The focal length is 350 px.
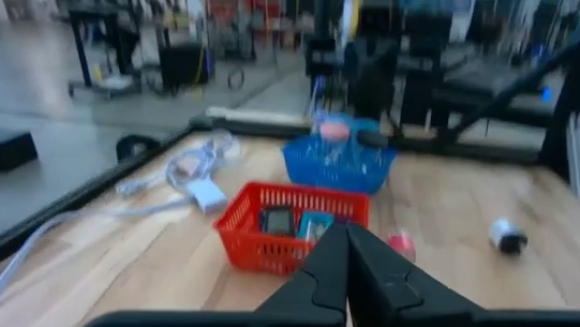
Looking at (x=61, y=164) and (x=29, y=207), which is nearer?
(x=29, y=207)

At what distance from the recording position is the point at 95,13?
3.61 m

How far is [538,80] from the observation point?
59.8 cm

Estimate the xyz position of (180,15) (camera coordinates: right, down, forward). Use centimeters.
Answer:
(-145.5, -198.1, 481.9)

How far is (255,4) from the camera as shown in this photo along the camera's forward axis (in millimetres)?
5020

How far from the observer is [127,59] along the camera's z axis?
13.734 feet

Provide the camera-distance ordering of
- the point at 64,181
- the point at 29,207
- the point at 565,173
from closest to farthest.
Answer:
the point at 565,173, the point at 29,207, the point at 64,181

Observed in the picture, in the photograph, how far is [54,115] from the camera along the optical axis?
365.7cm

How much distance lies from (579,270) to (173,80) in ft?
14.67

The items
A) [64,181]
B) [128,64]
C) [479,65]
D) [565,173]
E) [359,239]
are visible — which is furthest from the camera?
[128,64]

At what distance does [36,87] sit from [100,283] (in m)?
5.16

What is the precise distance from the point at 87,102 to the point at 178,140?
3979mm

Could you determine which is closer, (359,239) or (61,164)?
(359,239)

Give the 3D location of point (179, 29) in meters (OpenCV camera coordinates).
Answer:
(-1.486, -1.815, 4.874)

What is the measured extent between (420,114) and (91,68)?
444.3 cm

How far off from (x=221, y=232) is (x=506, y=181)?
50.5 cm

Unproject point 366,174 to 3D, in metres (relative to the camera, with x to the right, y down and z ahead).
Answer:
(0.108, 0.015, 0.485)

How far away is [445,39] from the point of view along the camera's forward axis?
118.2 centimetres

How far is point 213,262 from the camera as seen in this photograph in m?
0.39

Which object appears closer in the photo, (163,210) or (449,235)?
(449,235)

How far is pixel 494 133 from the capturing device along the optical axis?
82.5 centimetres

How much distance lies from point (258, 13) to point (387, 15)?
5.01 meters

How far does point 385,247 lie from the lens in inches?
3.27
